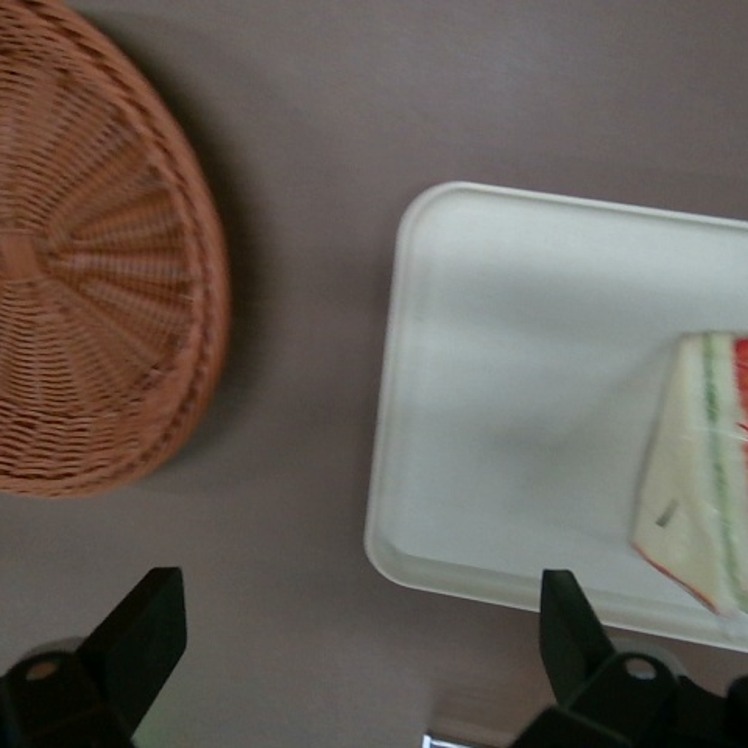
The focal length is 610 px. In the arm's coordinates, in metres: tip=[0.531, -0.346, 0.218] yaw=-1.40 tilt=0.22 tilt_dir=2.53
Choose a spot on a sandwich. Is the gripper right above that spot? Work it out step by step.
Sandwich: pixel (723, 468)
Going straight down, the gripper lands at: (444, 356)
Offset right in the image: about 0.145 m
Offset up in the image: about -0.035 m
Image right, in the arm's axes = (cos(yaw), sin(yaw)) = (cos(-1.40), sin(-1.40)) = (0.170, -0.985)
Image up, in the arm's axes = (-sin(yaw), cos(yaw)) = (0.985, 0.170)
Move = offset right * image right + offset up * image up = 0.145 * (0.170, -0.985) + (-0.035) * (0.985, 0.170) = (-0.010, -0.149) m
Target = tip + move = (0.531, -0.346) + (-0.010, -0.149) = (0.521, -0.495) m
Length of the move = sqrt((-0.010)^2 + (-0.149)^2) = 0.149 m
Lined up (within 0.02 m)? 0.149 >= 0.02, so no
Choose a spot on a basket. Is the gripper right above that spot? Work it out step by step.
Basket: pixel (42, 248)
Going straight down, the gripper lands at: (444, 356)
Offset right in the image: about -0.242 m
Offset up in the image: about 0.066 m
Image right, in the arm's axes = (cos(yaw), sin(yaw)) = (cos(-1.40), sin(-1.40)) = (0.170, -0.985)
Image up, in the arm's axes = (-sin(yaw), cos(yaw)) = (0.985, 0.170)
Move = offset right * image right + offset up * image up = -0.242 * (0.170, -0.985) + 0.066 * (0.985, 0.170) = (0.024, 0.250) m
Target = tip + move = (0.531, -0.346) + (0.024, 0.250) = (0.555, -0.096) m
Length of the move = sqrt(0.024^2 + 0.250^2) = 0.251 m
Lined up (within 0.02 m)? 0.251 >= 0.02, so no
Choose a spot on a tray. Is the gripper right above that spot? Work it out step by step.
Tray: pixel (533, 342)
Going straight down, the gripper lands at: (444, 356)
Offset right in the image: about 0.053 m
Offset up in the image: about 0.010 m
Image right, in the arm's axes = (cos(yaw), sin(yaw)) = (cos(-1.40), sin(-1.40)) = (0.170, -0.985)
Image up, in the arm's axes = (-sin(yaw), cos(yaw)) = (0.985, 0.170)
Move = offset right * image right + offset up * image up = 0.053 * (0.170, -0.985) + 0.010 * (0.985, 0.170) = (0.019, -0.051) m
Target = tip + move = (0.531, -0.346) + (0.019, -0.051) = (0.550, -0.397) m
Length of the move = sqrt(0.019^2 + (-0.051)^2) = 0.054 m
Lined up (within 0.02 m)? 0.054 >= 0.02, so no
